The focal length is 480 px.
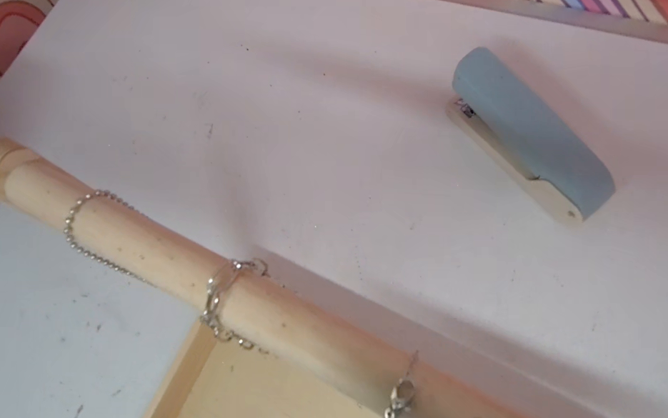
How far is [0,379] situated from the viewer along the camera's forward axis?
1.490 feet

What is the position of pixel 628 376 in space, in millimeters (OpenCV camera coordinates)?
(209, 110, 335)

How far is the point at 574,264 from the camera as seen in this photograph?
0.37 metres

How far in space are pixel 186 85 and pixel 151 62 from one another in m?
0.06

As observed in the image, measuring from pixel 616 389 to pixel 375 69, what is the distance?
1.079 feet

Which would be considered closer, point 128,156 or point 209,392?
point 209,392

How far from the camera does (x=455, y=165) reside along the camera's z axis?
0.42m

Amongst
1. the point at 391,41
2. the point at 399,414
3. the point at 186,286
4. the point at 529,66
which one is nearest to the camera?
the point at 399,414

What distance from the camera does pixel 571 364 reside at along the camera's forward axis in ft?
1.13

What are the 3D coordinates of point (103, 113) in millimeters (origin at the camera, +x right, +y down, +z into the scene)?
(-254, -101, 543)

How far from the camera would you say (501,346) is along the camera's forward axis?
1.185 feet

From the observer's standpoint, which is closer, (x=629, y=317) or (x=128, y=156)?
(x=629, y=317)

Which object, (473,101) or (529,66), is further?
(529,66)

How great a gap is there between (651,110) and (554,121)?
11.4 centimetres

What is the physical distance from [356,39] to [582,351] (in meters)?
0.34

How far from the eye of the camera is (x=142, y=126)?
52.3cm

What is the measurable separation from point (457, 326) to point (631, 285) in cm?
13.4

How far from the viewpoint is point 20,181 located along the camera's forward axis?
19.5 cm

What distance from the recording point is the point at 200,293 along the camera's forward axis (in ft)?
0.52

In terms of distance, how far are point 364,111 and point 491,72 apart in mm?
134

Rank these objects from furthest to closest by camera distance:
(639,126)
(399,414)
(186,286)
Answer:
(639,126), (186,286), (399,414)

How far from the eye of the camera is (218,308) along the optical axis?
6.13 inches

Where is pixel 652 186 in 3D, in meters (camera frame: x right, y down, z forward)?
(0.259, -0.018, 0.374)
